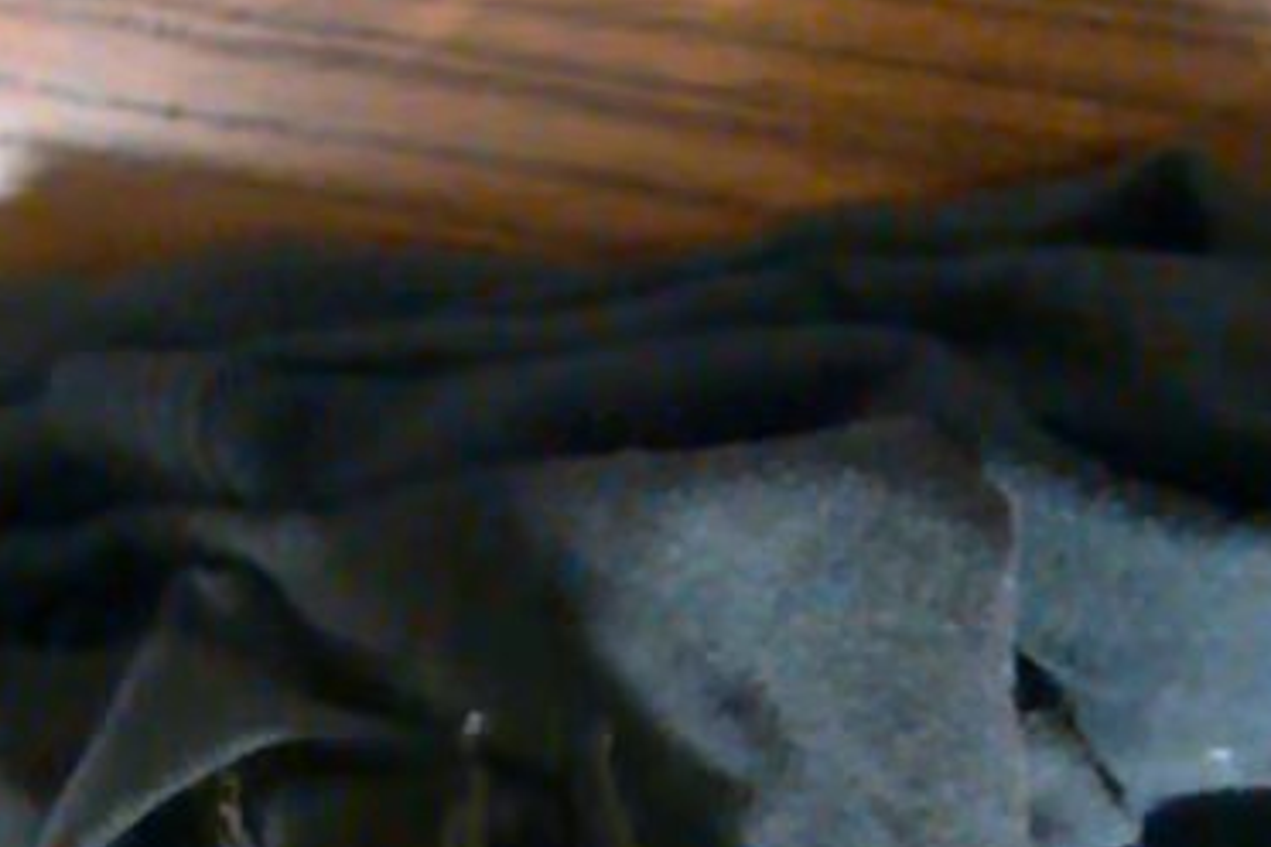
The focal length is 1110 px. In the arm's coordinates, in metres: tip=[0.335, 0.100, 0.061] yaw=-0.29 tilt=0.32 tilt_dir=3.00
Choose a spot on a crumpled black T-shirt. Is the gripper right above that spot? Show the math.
Crumpled black T-shirt: pixel (821, 537)
Where the gripper would land: (691, 396)
Error right in the picture ≈ 0.020 m
Error up in the picture ≈ 0.020 m (measured parallel to the ground, though from here the point appears below the landing spot)
Picture right, in the arm's axes = (cos(yaw), sin(yaw)) = (cos(-0.29), sin(-0.29)) = (0.958, -0.286)
Picture up, in the arm's axes = (-sin(yaw), cos(yaw)) = (0.286, 0.958)
Move = error right × picture right + error up × picture up = 0.020 × (0.958, -0.286) + 0.020 × (0.286, 0.958) = (0.025, 0.013) m
Target = tip + move = (0.335, 0.100) + (0.025, 0.013) = (0.360, 0.113) m
Length of the move = √(0.025² + 0.013²) = 0.028 m
Lined up (within 0.02 m)? 0.028 ≥ 0.02, so no
